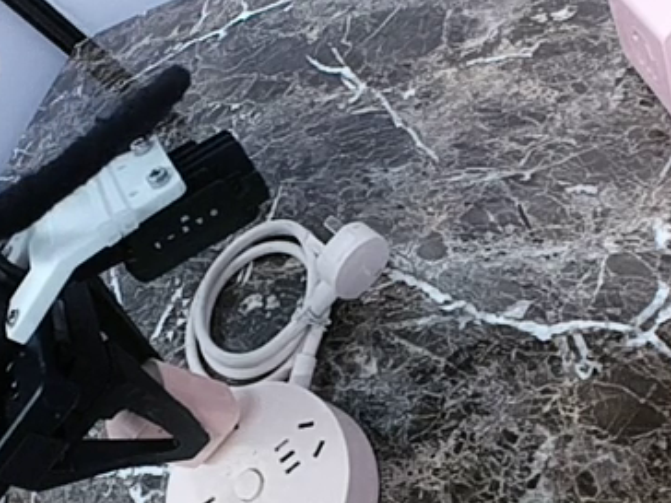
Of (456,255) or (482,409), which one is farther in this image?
(456,255)

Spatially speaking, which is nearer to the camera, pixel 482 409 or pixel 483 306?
pixel 482 409

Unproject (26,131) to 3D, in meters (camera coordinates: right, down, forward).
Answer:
(-0.385, -0.159, 0.726)

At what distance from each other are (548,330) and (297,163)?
204 millimetres

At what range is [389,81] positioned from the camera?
15.75 inches

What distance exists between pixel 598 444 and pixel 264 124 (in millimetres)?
315

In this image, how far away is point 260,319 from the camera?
352mm

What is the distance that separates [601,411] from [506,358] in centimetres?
5.0

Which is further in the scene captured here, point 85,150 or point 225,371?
point 225,371

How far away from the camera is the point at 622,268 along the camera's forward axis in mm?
260

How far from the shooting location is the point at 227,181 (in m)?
0.196

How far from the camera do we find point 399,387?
0.939ft

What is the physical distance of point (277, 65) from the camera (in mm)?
480

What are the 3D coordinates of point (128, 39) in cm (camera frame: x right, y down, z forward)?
(-23.5, -25.3, 68.8)

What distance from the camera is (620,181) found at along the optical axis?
281mm

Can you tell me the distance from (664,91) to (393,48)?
0.644 feet

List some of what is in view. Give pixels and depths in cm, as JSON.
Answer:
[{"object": "plug", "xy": [198, 404], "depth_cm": 25.9}, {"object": "hub", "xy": [281, 500], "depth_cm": 25.1}]

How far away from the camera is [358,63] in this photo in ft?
1.403
